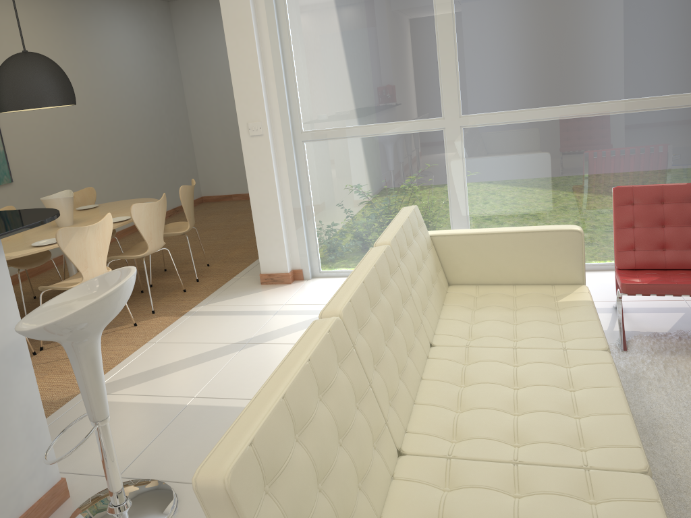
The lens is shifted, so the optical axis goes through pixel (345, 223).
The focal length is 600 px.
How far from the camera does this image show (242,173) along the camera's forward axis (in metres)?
9.64

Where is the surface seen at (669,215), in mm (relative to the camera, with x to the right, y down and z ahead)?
(1912, -49, 3522)

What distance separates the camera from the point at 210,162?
9.74 m

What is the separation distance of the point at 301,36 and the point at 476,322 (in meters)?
2.90

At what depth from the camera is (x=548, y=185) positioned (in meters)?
4.55

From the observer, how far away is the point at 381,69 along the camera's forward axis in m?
4.66

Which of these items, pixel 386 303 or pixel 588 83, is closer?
pixel 386 303

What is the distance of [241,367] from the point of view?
12.0ft

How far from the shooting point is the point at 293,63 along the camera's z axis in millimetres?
4828

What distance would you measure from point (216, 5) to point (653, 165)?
6.95 m

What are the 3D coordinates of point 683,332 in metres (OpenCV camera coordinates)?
(1.94, 0.62, 3.42)

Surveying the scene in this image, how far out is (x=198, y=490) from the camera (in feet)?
3.66

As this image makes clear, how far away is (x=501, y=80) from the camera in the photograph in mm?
4452

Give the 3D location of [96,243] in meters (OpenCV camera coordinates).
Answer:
(-1.77, 0.14, 4.23)

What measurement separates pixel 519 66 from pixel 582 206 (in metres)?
1.15

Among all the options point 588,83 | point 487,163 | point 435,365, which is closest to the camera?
point 435,365

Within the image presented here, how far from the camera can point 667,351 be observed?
3.23m

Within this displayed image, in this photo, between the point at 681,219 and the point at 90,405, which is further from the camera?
the point at 681,219

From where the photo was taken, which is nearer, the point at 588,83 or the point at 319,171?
the point at 588,83

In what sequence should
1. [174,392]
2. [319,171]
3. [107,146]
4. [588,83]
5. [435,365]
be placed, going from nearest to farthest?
[435,365] → [174,392] → [588,83] → [319,171] → [107,146]

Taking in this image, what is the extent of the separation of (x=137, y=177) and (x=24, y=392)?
245 inches

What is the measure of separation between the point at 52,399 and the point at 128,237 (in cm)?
459

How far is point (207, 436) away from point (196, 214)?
6287 mm
